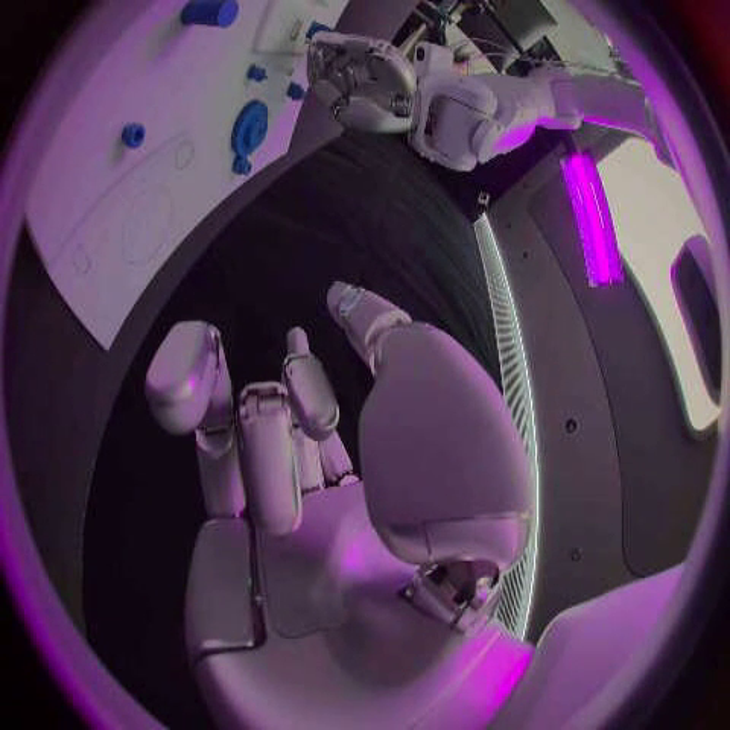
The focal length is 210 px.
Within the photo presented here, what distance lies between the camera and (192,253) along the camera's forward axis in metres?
0.21

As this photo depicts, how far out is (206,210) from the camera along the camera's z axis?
187 millimetres

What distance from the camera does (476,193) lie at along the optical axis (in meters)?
2.23

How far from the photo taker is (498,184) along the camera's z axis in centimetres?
203.6

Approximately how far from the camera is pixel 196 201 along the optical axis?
0.529 ft

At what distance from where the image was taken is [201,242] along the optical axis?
22.3 cm

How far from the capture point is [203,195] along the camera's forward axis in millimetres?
166

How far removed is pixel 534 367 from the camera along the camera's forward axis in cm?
110.9
